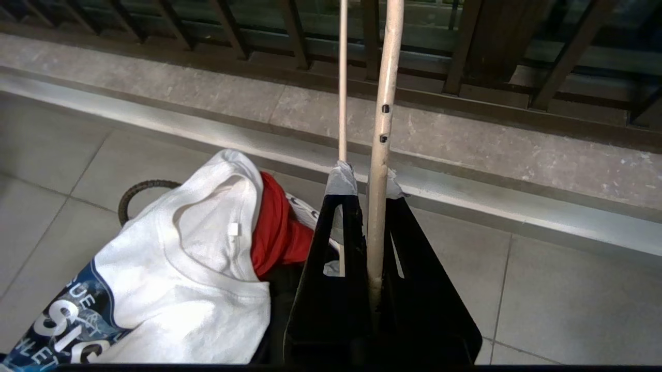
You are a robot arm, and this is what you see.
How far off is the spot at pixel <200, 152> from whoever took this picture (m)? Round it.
Approximately 0.98 meters.
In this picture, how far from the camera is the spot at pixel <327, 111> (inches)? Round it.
Approximately 25 inches.
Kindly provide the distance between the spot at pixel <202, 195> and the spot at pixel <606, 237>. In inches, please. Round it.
Approximately 29 inches.
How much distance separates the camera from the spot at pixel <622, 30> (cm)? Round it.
Approximately 40 centimeters.
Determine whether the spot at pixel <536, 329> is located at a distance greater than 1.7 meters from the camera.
No.
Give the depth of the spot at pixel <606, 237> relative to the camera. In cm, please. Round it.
Approximately 63 centimeters.
